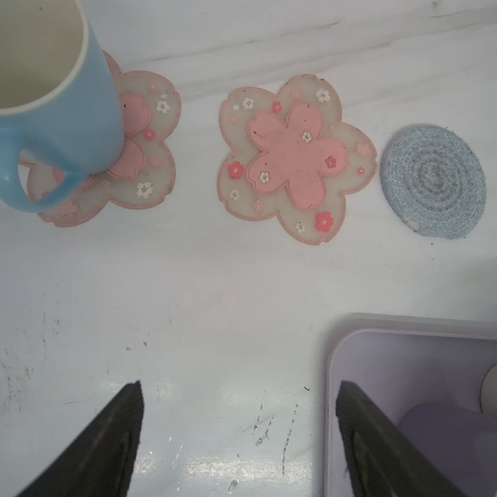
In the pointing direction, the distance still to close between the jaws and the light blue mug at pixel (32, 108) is 8.5 centimeters.
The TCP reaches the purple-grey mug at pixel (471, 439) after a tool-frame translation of 14.7 centimeters right, 9.8 centimeters down and 4.3 centimeters forward.
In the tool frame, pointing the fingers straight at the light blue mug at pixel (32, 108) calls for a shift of 10.1 centimeters left and 8.1 centimeters up.
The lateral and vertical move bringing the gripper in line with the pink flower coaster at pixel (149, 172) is 8.0 centimeters left and 2.9 centimeters up.
